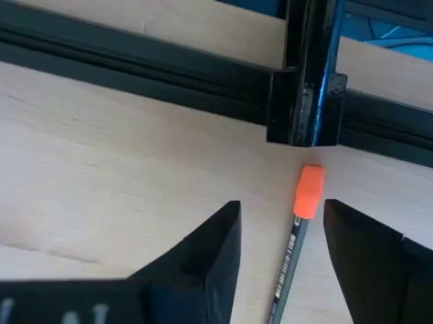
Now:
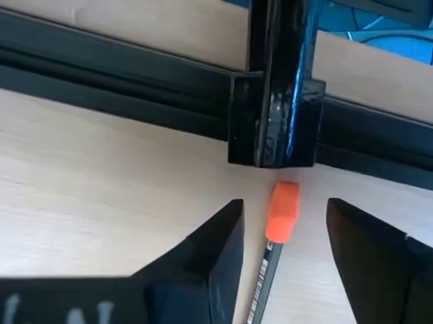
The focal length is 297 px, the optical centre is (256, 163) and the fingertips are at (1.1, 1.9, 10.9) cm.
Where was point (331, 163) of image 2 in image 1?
[352, 145]
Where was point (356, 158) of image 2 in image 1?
[375, 141]
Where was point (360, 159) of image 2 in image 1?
[378, 142]
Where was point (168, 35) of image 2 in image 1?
[218, 41]
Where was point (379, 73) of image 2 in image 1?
[392, 70]
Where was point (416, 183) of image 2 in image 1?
[427, 164]
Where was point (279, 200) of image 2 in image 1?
[306, 180]
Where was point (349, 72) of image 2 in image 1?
[367, 69]
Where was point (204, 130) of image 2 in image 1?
[248, 116]
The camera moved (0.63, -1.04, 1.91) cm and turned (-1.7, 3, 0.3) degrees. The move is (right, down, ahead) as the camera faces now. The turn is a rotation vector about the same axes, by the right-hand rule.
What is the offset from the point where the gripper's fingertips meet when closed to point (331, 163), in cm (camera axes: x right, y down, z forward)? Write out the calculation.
Same point in image 1: (352, 145)
Lens distortion: small
Corrected for the turn = (352, 145) rotated by (1.7, -3, -0.3) degrees = (335, 136)
Disparity in y = 136 - 163 = -27 px
Pixels from centre = 136 - 163 = -27 px
Depth = (focal length · move down - pixels from centre · move ahead) / disparity = (297 · (-1.04) - (-27) · 1.91) / (-27) = (-308.88 - (-51.57)) / (-27) = -257.31 / (-27) = 9.5 cm
Right of the camera = (x - centre x) · depth / focal length = (331 - 256) · 9.5 / 297 = 2.4 cm
Down from the camera = (y - centre y) · depth / focal length = (163 - 163) · 9.5 / 297 = 0.0 cm
From the fingertips = (right, down, depth) - fingertips = (2.4, 0.0, 9.5) - (1.1, 1.9, 10.9) = (1.3, -1.9, -1.4) cm
Between the fingers? no
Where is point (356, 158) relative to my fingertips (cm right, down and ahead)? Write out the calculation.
Same point in image 1: (375, 141)
Lens distortion: small
Corrected for the turn = (375, 141) rotated by (1.7, -3, -0.3) degrees = (357, 132)
Disparity in y = 132 - 158 = -26 px
Pixels from centre = 132 - 163 = -31 px
Depth = (focal length · move down - pixels from centre · move ahead) / disparity = (297 · (-1.04) - (-31) · 1.91) / (-26) = (-308.88 - (-59.21)) / (-26) = -249.67 / (-26) = 9.6 cm
Right of the camera = (x - centre x) · depth / focal length = (356 - 256) · 9.6 / 297 = 3.2 cm
Down from the camera = (y - centre y) · depth / focal length = (158 - 163) · 9.6 / 297 = -0.2 cm
From the fingertips = (right, down, depth) - fingertips = (3.2, -0.2, 9.6) - (1.1, 1.9, 10.9) = (2.1, -2.1, -1.3) cm
Between the fingers? no
